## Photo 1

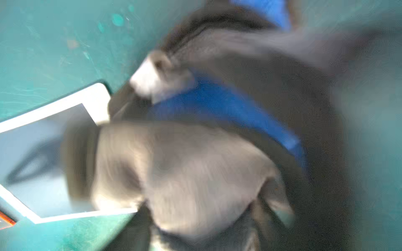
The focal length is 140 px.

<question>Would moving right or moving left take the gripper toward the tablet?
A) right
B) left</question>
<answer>B)</answer>
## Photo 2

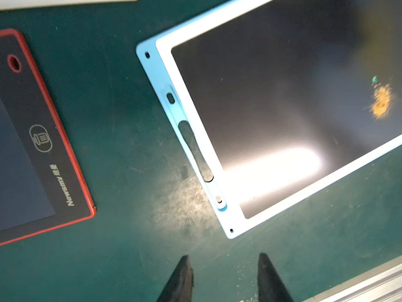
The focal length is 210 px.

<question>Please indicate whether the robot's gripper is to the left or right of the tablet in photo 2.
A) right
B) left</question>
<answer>B)</answer>
